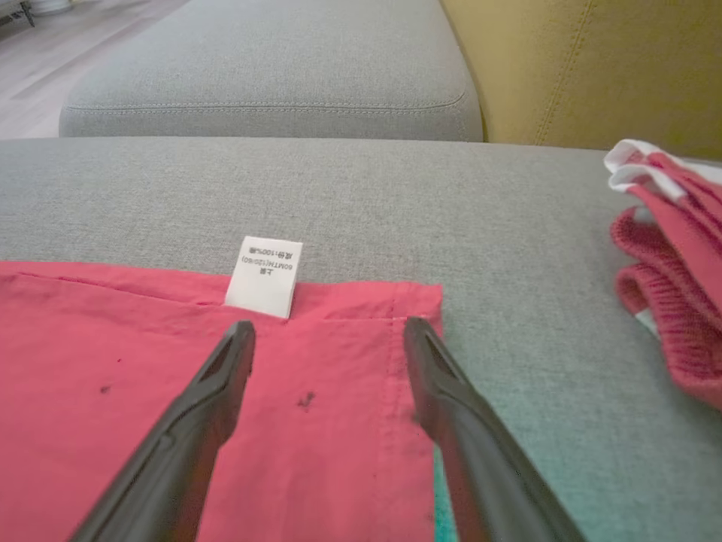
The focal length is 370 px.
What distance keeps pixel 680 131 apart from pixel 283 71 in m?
0.414

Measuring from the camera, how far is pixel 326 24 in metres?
0.553

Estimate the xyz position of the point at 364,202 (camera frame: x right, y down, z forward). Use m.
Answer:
(0.001, -0.038, 0.213)

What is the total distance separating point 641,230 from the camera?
0.156m

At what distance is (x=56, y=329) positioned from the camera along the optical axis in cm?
13.8

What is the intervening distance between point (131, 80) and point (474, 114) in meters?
0.429

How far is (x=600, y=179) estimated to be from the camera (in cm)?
24.8

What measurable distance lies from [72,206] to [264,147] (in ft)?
0.427

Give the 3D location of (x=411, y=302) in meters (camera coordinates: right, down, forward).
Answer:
(0.019, 0.012, 0.147)

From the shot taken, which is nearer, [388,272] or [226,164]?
[388,272]

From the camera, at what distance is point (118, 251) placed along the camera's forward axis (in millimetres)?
175

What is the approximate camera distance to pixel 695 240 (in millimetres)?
131

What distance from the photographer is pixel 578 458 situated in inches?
4.62

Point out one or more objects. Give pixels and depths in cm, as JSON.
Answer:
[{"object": "yellow cushion", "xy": [632, 68], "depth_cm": 34.9}, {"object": "white care label", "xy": [264, 274], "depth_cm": 15.1}]

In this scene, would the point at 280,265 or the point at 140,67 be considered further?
the point at 140,67

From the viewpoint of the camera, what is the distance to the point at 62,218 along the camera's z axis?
194 millimetres

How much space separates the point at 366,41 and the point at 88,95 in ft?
1.205

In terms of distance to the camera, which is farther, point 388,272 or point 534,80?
point 534,80
